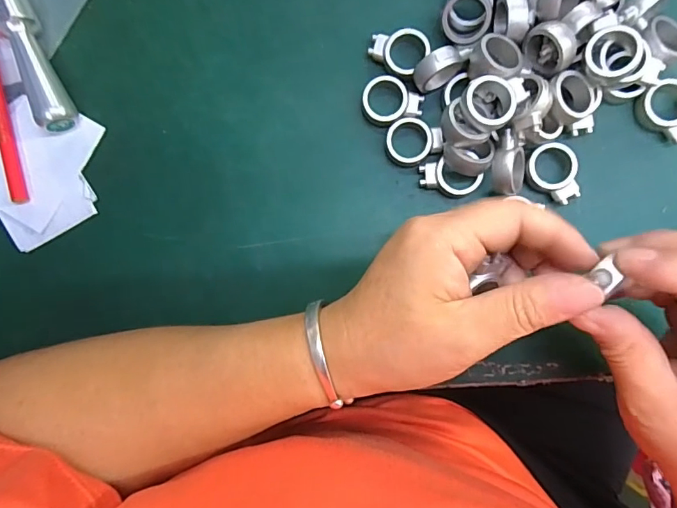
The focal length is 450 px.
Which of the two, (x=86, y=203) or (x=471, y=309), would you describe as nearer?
(x=471, y=309)

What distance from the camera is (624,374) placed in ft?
0.631

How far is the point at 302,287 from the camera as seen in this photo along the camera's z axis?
262mm

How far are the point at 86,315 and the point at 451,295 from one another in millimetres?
221

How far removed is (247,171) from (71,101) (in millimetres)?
110

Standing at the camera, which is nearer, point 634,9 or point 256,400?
point 256,400

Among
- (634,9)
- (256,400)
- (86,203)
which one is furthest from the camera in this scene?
(86,203)

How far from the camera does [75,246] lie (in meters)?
0.278

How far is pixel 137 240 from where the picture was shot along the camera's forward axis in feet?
0.902

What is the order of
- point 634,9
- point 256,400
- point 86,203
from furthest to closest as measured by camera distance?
1. point 86,203
2. point 634,9
3. point 256,400

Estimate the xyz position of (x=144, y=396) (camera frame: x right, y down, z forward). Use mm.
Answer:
(-88, 64, 204)

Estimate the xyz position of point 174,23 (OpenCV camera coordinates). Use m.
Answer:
(-0.097, -0.135, 0.270)

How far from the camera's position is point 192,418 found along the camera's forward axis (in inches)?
8.05

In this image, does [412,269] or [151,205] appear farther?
[151,205]

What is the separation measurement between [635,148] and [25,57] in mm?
349

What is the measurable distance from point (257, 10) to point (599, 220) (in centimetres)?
23.0

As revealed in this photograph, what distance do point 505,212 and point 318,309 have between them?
91 millimetres

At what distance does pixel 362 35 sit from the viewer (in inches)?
10.39

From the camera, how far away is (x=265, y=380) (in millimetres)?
199

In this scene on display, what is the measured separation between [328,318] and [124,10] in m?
0.224

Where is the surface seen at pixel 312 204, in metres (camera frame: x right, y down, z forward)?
(-0.015, -0.029, 0.268)

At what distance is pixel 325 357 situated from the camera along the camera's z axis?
7.70 inches

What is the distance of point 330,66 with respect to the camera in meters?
0.266
